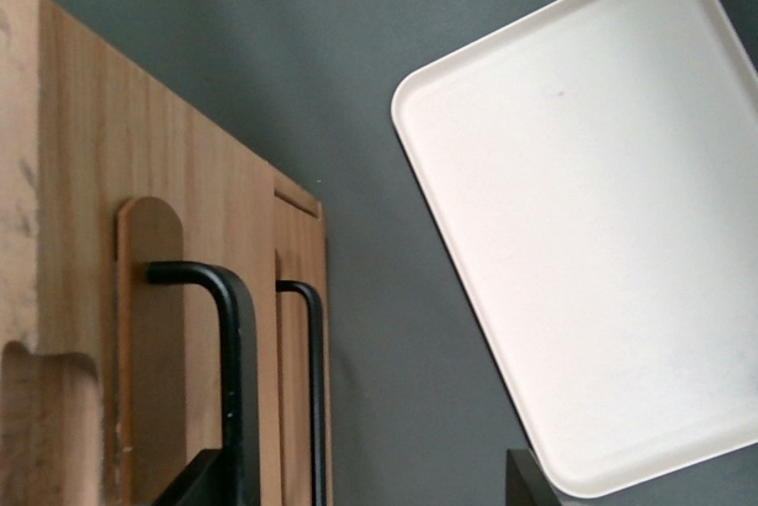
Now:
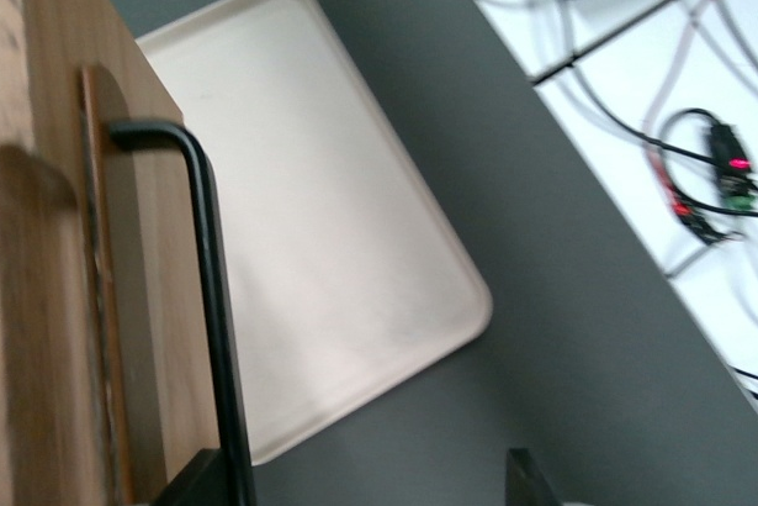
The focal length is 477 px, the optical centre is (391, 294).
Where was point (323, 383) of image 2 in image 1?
[665, 423]
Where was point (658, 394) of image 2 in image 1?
out of view
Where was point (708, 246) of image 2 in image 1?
out of view
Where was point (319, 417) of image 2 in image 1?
[657, 459]
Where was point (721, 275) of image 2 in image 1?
out of view
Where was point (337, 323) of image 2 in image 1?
[688, 361]
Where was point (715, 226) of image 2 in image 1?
out of view
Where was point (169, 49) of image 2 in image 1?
[523, 40]
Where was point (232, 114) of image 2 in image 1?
[588, 114]
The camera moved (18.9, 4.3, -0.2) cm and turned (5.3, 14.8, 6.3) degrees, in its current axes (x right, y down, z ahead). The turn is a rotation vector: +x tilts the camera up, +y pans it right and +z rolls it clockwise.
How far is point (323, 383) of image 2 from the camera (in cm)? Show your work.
Match in image 1: (665, 423)
Lens distortion: small
Without the rotation = (665, 423) rotated by (-5.3, -14.8, -6.3) degrees = (537, 433)
Parallax in x = 537 - 323 = 214 px
Pixels from centre = 537 - 391 = 146 px
Depth = (focal length · move right - pixels from centre · move ahead) / parallax = (477 · 18.9 - 146 · (-0.2)) / 214 = (9015.3 - (-29.2)) / 214 = 9044.5 / 214 = 42.3 cm
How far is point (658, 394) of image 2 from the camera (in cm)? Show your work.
Match in image 1: out of view, so can't triangulate
Estimated depth ≈ 43.8 cm
